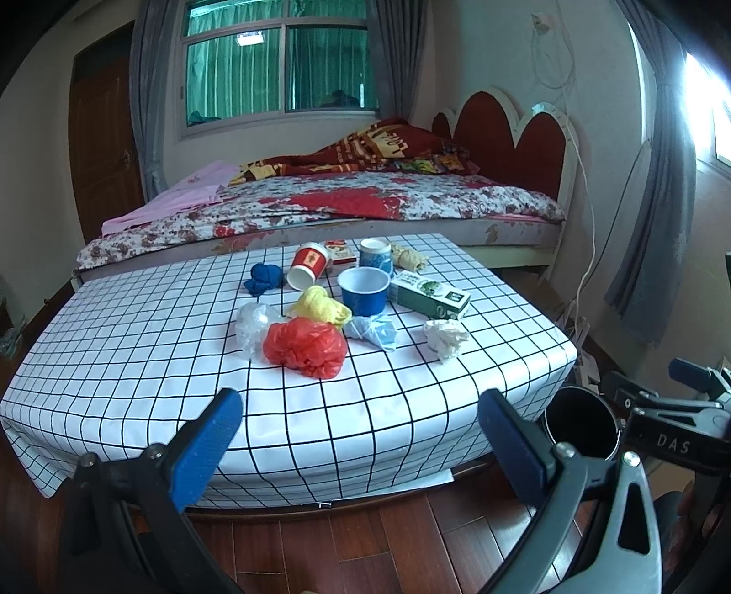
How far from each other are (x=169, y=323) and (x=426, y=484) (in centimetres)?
59.5

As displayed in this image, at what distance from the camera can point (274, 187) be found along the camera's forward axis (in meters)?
1.02

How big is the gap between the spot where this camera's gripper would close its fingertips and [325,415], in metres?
0.18

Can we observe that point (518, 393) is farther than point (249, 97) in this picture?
No

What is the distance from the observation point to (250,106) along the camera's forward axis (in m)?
1.61

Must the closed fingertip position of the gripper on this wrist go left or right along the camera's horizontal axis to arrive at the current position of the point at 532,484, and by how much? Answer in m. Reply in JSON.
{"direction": "right", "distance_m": 0.054}

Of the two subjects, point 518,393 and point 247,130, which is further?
point 247,130

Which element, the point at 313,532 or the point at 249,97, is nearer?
the point at 313,532

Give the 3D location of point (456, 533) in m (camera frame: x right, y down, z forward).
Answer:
(0.232, 0.513, 0.464)

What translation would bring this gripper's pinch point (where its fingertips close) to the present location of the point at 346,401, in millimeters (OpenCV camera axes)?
(-11, 67, 172)

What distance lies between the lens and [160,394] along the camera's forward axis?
0.962ft

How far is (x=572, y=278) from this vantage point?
968 millimetres

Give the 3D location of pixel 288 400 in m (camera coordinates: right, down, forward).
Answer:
(-0.078, 0.103, 0.306)

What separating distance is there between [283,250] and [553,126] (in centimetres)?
125.7

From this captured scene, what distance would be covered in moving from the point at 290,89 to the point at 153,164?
118.9 centimetres

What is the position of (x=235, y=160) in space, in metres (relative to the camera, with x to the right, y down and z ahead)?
(-0.908, -1.130, 1.734)

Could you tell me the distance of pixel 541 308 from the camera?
3.360ft

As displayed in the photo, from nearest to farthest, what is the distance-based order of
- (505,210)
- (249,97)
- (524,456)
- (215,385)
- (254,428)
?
(524,456) → (254,428) → (215,385) → (505,210) → (249,97)

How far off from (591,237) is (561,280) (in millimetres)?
271

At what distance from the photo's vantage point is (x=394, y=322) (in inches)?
16.76

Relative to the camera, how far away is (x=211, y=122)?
1.56 meters

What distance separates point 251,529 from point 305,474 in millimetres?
402

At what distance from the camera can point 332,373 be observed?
331 millimetres

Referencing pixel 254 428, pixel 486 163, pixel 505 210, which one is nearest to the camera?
pixel 254 428

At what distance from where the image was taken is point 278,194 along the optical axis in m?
0.85

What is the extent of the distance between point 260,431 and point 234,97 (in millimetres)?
2336

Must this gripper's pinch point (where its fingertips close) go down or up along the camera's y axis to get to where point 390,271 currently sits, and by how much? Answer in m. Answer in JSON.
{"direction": "up", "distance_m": 0.105}
